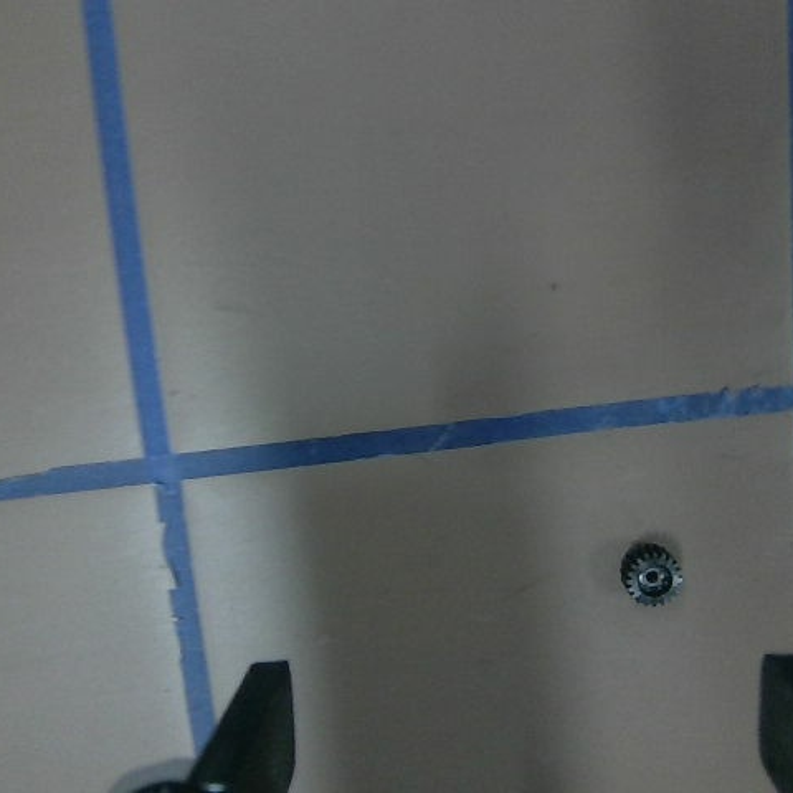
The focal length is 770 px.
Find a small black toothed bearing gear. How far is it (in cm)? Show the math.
Position in the image: (653, 579)
Edge pixels: (627, 552), (672, 597)
Size in the image = sqrt((672 - 627)^2 + (597 - 552)^2) = 64 px
Actual size ≈ 2.6 cm
Distance from the camera = focal length * actual size / size in the image = 770 * 2.6 / 64 = 31.3 cm
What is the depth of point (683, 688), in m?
0.306
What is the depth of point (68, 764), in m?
0.300
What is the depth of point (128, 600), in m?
0.292
